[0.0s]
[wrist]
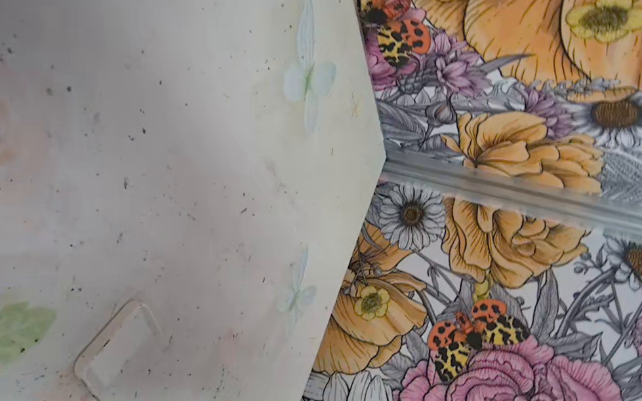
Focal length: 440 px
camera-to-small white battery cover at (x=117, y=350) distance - 0.27 meters.
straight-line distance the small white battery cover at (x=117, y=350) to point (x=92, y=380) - 0.02 meters.
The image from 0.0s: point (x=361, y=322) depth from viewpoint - 0.75 meters.
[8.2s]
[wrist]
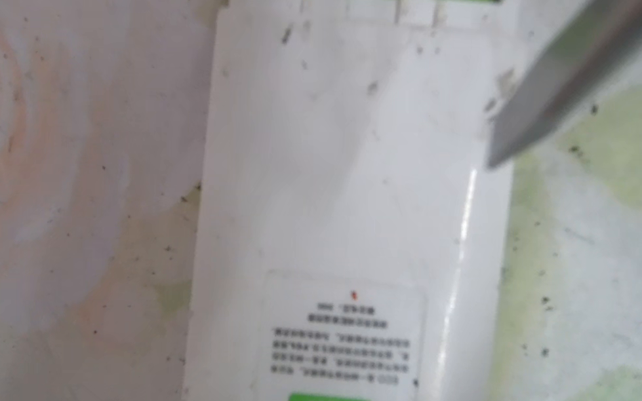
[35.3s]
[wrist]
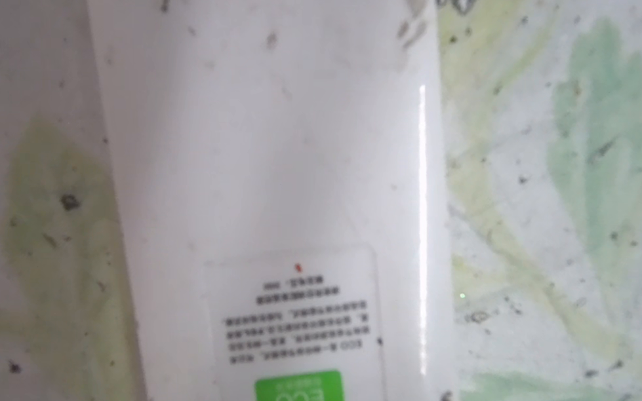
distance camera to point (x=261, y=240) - 0.07 meters.
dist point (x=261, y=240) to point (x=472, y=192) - 0.04 meters.
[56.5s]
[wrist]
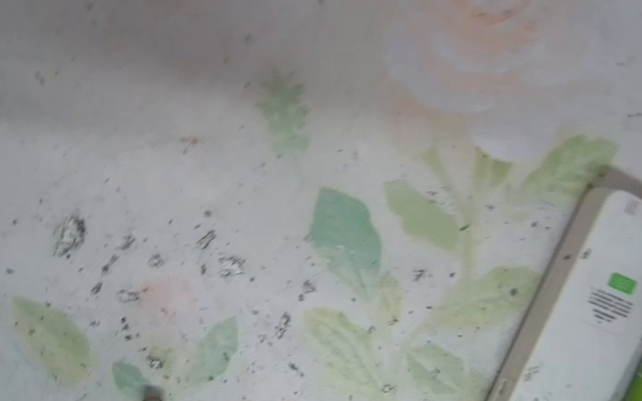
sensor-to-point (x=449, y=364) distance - 0.22 meters.
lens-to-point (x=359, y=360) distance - 0.21 meters.
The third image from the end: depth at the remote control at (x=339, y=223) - 0.08 meters.
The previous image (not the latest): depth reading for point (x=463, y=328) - 0.09 meters.
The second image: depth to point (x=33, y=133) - 0.12 meters.
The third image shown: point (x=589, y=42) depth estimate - 0.09 meters.
